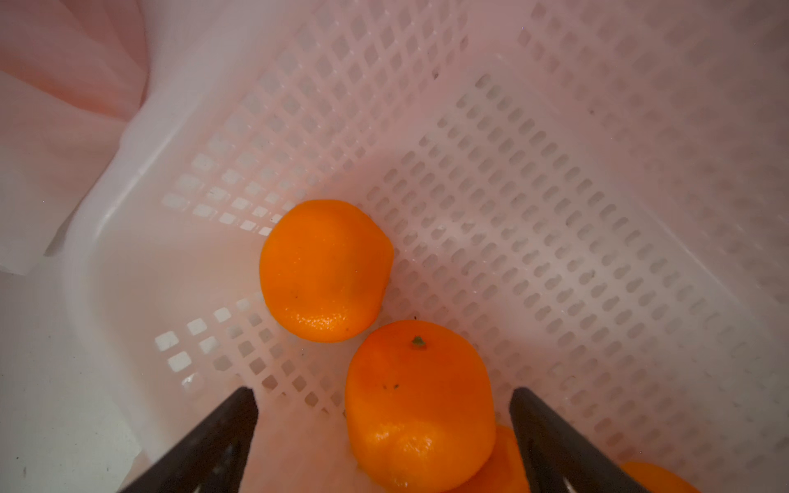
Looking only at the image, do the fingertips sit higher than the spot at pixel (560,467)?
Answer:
yes
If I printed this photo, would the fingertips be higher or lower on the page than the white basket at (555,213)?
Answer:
lower
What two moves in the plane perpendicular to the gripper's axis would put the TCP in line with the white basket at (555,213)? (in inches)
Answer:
4.2 in right / 1.1 in up
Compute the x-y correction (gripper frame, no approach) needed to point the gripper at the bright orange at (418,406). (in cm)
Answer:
1.5 cm right / 2.0 cm down
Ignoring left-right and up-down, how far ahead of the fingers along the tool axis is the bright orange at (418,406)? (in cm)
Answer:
1.3 cm
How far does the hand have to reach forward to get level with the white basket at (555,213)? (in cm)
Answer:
9.9 cm
